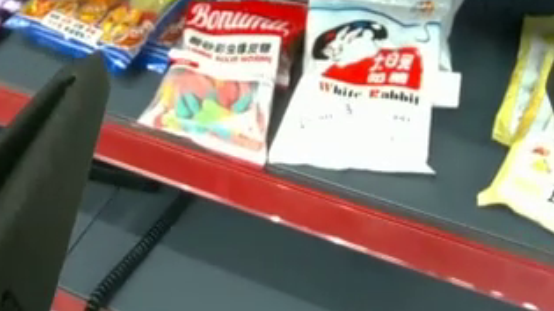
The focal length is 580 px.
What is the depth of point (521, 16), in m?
0.634
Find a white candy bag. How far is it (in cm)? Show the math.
Pixel: (356, 127)
Edges: (303, 63), (436, 78)
Apparent size = √((436 - 303)² + (78 - 63)²) = 134 px
Actual size ≈ 12.0 cm
Depth = focal length · actual size / apparent size = 580 · 12.0 / 134 = 51.9 cm
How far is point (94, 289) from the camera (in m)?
0.857
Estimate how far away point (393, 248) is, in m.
0.477
